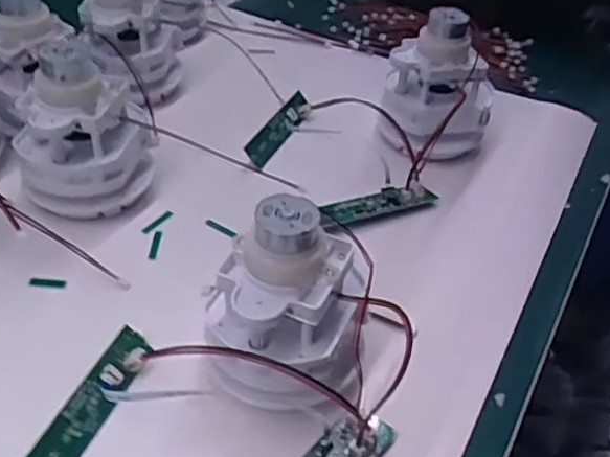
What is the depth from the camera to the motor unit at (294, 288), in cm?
27.0
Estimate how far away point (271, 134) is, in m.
0.429
